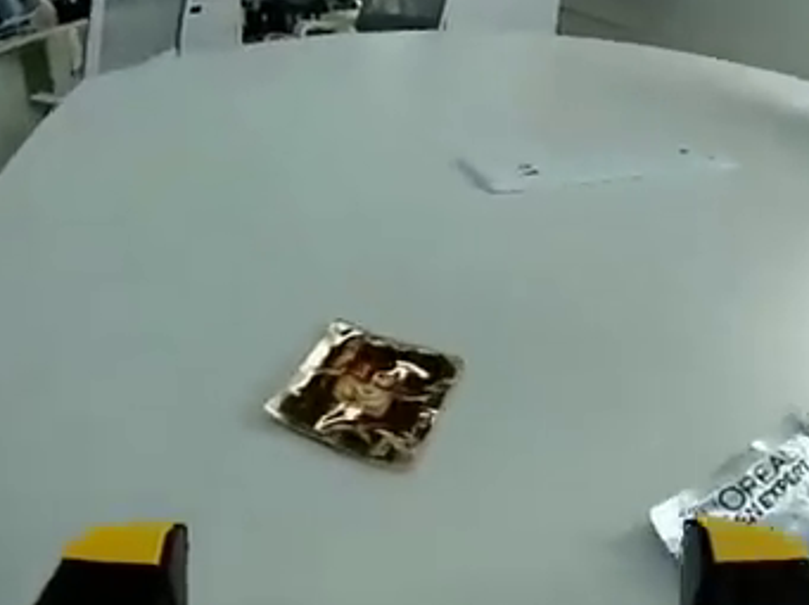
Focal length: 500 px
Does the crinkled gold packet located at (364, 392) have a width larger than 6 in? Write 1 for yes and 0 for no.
0
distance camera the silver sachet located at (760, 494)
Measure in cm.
~16.3 cm
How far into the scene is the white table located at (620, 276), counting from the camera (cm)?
~27.5 cm
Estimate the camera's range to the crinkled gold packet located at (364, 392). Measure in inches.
~7.9 in
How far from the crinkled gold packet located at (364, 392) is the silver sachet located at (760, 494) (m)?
~0.172 m
